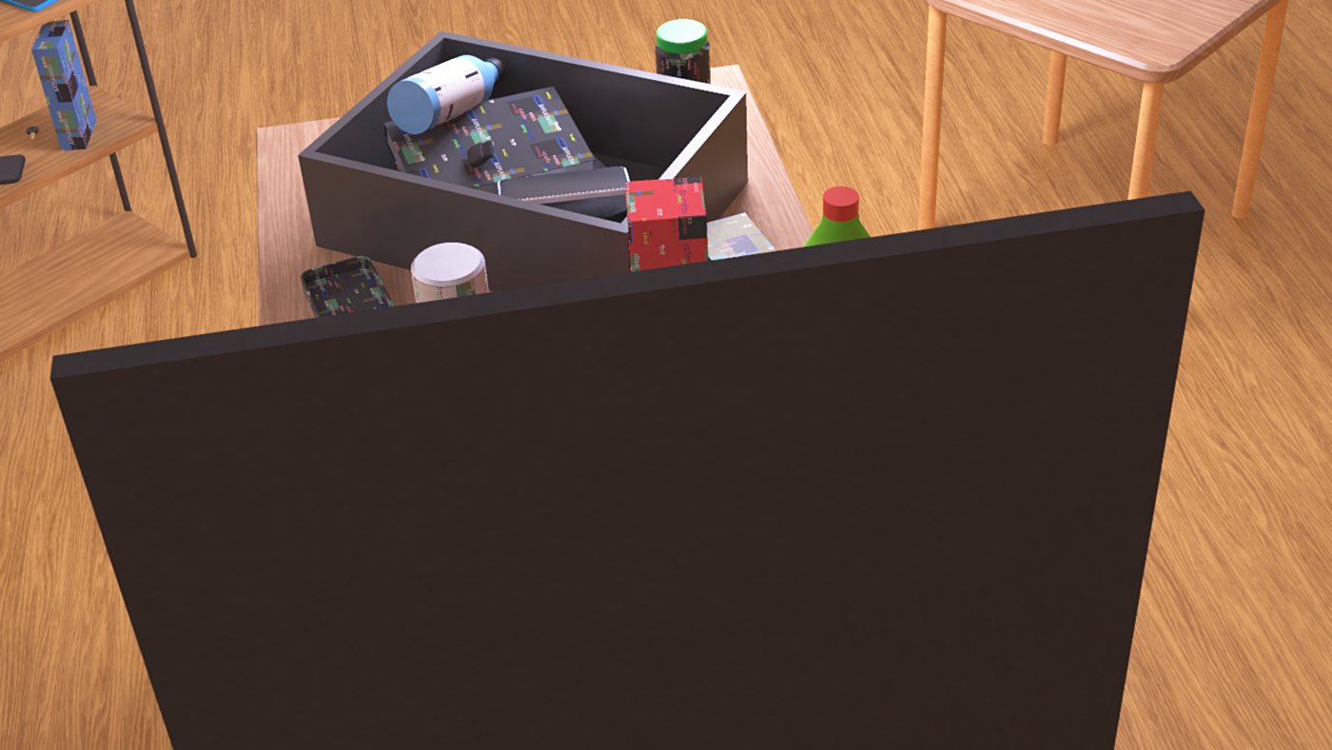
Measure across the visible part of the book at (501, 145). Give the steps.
True size ≈ 20.7 cm
Opposite edges: (398, 168), (576, 129)
Size in pixels = √((576 - 398)² + (168 - 129)²) = 182 px
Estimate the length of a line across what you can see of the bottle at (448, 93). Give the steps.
True size ≈ 5.8 cm
Opposite edges: (436, 67), (458, 115)
Size in pixels = √((458 - 436)² + (115 - 67)²) = 53 px
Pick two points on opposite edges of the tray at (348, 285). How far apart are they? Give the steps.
True size ≈ 8.4 cm
Opposite edges: (304, 292), (381, 280)
Size in pixels = √((381 - 304)² + (292 - 280)²) = 78 px
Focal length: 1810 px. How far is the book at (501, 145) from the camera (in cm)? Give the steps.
Depth = focal length · true size / size in pixels = 1810 · 20.7 / 182 = 205.9 cm
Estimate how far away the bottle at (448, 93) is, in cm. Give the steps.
Depth = focal length · true size / size in pixels = 1810 · 5.8 / 53 = 198.1 cm
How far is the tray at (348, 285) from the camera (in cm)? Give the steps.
Depth = focal length · true size / size in pixels = 1810 · 8.4 / 78 = 194.9 cm
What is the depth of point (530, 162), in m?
2.013
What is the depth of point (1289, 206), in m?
3.108
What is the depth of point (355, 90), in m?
3.562
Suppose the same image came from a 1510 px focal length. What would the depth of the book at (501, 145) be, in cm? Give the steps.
Depth = focal length · true size / size in pixels = 1510 · 20.7 / 182 = 171.7 cm
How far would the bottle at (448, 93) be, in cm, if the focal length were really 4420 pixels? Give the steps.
Depth = focal length · true size / size in pixels = 4420 · 5.8 / 53 = 483.7 cm
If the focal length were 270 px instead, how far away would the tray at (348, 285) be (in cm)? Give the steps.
Depth = focal length · true size / size in pixels = 270 · 8.4 / 78 = 29.1 cm
